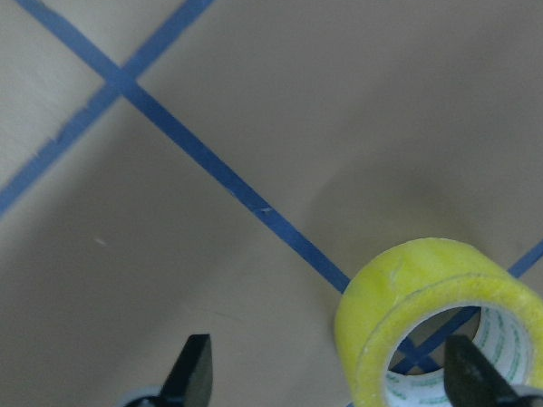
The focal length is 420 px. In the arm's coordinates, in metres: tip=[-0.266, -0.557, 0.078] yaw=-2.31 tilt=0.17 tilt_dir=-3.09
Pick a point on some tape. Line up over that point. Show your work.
Tape: pixel (421, 278)
Where the gripper would land: (296, 264)
Offset right in the picture ~ 0.059 m
Offset up in the picture ~ 0.004 m
Picture right, in the arm's axes = (cos(yaw), sin(yaw)) = (cos(-2.31), sin(-2.31)) = (-0.674, -0.739)
Picture up, in the arm's axes = (-sin(yaw), cos(yaw)) = (0.739, -0.674)
Move = offset right * picture right + offset up * picture up = 0.059 * (-0.674, -0.739) + 0.004 * (0.739, -0.674) = (-0.037, -0.046) m
New position = tip + move = (-0.266, -0.557) + (-0.037, -0.046) = (-0.303, -0.603) m
Distance to move = sqrt((-0.037)**2 + (-0.046)**2) = 0.059 m
Lined up before moving (within 0.02 m)? 0.059 >= 0.02, so no
